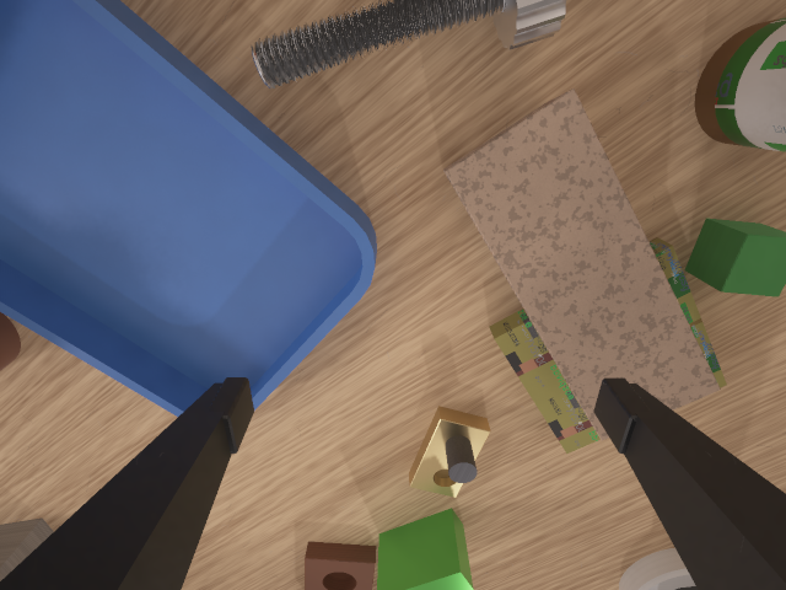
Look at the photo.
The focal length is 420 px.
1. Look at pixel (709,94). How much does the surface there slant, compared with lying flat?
~90°.
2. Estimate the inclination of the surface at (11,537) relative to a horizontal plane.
~90°.
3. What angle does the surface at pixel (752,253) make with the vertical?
~90°.
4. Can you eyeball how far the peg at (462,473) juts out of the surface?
~2.4 cm.
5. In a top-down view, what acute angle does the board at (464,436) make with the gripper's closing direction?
~73°.
